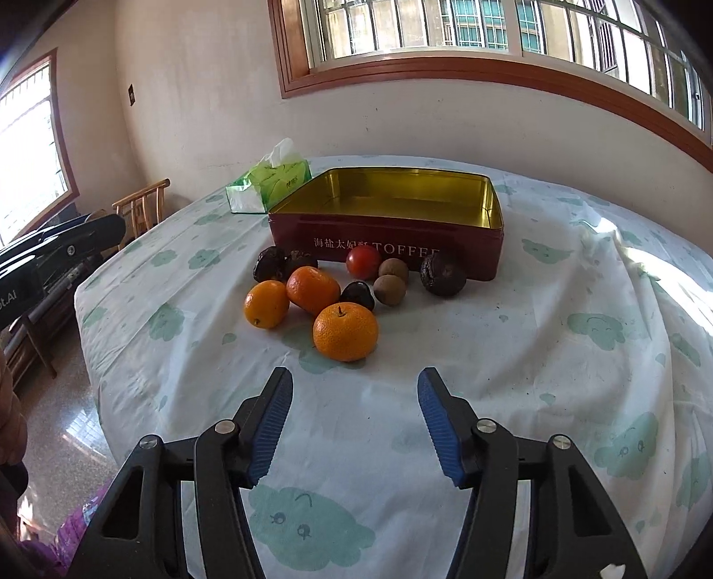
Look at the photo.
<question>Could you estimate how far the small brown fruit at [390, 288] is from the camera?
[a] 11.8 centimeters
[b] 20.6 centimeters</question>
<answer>b</answer>
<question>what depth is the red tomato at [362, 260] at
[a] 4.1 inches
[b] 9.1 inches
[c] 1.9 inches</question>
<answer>b</answer>
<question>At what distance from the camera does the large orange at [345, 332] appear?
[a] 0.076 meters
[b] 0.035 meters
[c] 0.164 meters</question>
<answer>c</answer>
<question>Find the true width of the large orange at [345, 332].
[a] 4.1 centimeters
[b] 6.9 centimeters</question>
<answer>a</answer>
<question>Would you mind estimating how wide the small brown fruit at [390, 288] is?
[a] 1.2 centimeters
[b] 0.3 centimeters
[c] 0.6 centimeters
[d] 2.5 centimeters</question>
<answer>d</answer>
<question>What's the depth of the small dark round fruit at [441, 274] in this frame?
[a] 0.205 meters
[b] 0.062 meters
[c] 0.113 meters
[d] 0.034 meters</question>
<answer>a</answer>
